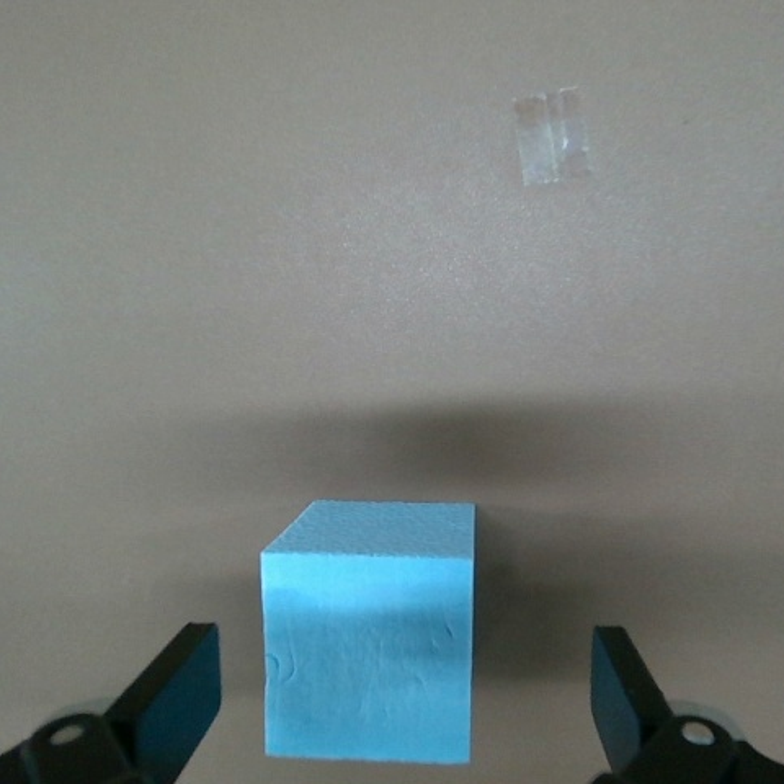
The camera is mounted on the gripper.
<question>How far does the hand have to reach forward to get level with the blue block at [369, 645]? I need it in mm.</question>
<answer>11 millimeters along the approach axis.</answer>
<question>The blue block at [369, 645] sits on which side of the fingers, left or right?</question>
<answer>That's left.</answer>
